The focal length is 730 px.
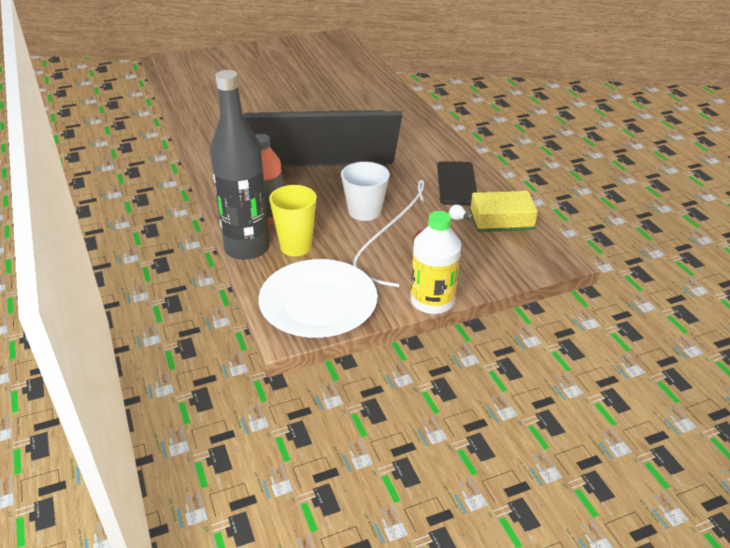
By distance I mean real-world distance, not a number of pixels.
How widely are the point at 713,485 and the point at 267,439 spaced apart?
1.132m

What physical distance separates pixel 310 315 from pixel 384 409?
38.55 inches

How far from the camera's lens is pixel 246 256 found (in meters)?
1.179

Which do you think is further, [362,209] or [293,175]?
[293,175]

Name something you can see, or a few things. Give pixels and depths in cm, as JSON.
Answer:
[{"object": "bottle", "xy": [238, 176], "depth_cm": 108.3}, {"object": "bulb", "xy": [459, 213], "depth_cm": 125.6}, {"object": "cup", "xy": [365, 196], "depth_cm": 122.8}]

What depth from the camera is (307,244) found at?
3.891 feet

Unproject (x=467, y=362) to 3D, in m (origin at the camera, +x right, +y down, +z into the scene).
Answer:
(0.301, 0.259, 2.133)

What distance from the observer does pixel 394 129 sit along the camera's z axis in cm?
128.1

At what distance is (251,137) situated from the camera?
1075mm

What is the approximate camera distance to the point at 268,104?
161.2 cm

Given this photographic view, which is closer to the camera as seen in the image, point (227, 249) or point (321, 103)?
point (227, 249)

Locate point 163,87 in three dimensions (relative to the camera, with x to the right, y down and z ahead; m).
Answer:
(-0.464, -0.429, 1.673)

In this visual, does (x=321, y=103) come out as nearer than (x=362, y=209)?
No

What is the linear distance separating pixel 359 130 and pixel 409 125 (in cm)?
28.8

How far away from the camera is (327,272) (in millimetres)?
1142

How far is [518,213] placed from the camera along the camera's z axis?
122.7 cm

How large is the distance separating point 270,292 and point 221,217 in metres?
0.150

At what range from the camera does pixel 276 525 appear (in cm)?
171.9
